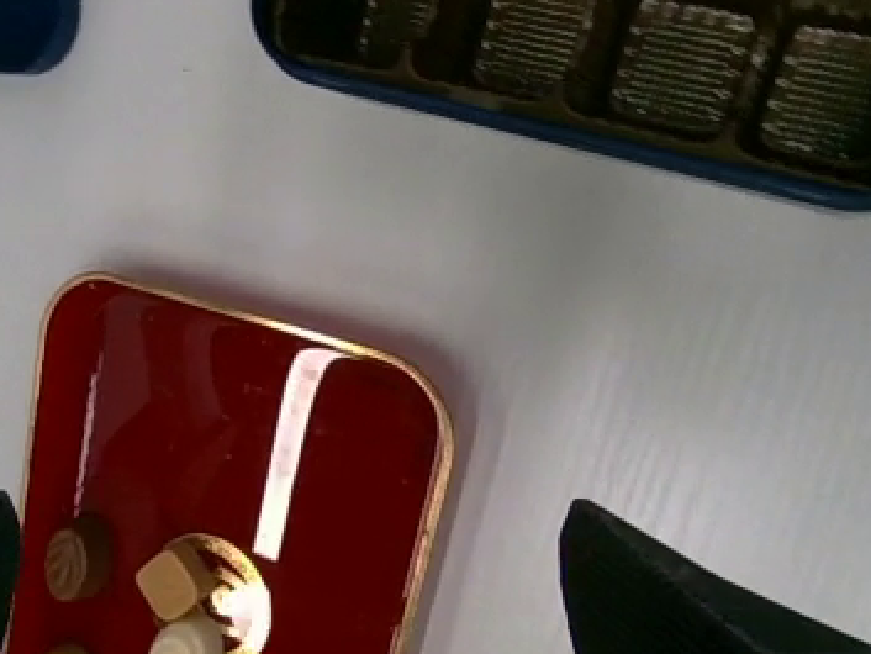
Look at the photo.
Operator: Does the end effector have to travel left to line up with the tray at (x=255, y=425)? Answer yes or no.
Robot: yes
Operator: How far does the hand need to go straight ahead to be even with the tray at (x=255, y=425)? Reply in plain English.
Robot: The approach depth from the fingertips to the tray at (x=255, y=425) is about 13.8 centimetres.
